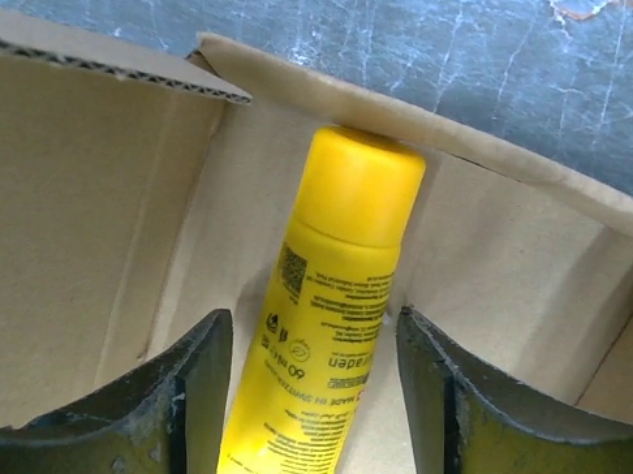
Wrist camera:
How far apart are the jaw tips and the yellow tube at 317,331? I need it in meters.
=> 0.021 m.
